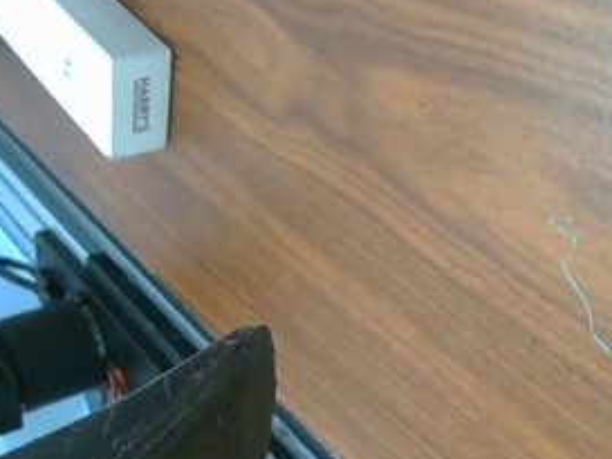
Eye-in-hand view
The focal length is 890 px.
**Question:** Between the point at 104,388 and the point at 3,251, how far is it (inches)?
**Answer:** It comes to 9.0 inches.

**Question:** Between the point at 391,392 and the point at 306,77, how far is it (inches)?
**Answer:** It comes to 5.4 inches.

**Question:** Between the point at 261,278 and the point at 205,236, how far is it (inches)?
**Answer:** It comes to 2.2 inches.

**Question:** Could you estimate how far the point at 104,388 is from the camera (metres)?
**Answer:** It's about 0.614 metres away.

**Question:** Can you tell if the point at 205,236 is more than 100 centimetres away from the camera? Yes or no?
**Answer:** no

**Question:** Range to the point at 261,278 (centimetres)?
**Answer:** It's 44.0 centimetres away.

